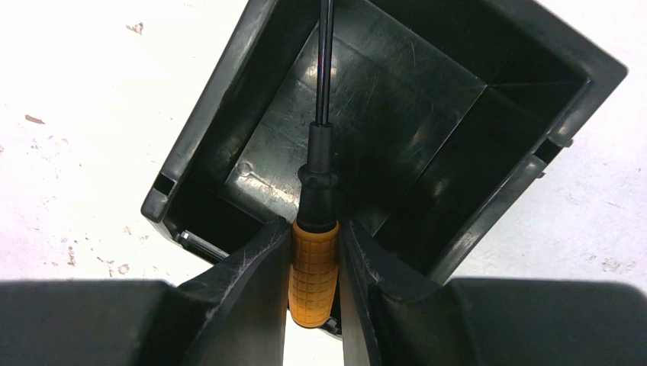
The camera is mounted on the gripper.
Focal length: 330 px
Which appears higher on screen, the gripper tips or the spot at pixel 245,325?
the gripper tips
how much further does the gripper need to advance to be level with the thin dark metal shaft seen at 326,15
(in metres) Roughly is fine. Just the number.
0.03
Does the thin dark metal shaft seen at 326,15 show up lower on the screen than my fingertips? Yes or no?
no
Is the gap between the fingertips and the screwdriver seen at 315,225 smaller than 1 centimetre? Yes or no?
no
